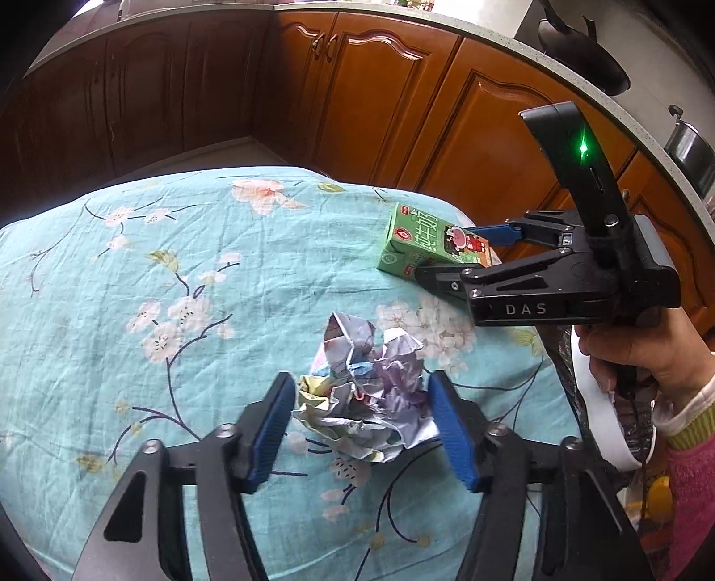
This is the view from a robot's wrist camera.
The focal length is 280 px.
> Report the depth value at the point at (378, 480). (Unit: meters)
about 0.123m
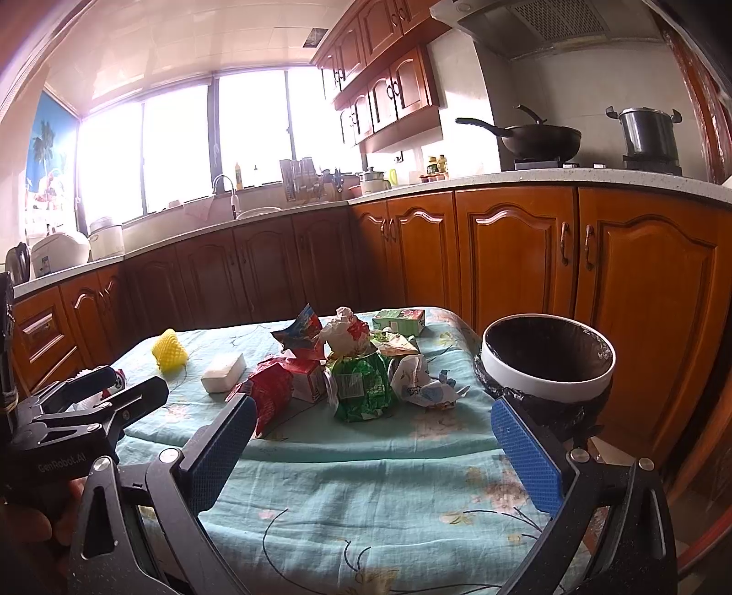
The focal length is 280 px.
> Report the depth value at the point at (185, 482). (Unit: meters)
about 0.057m
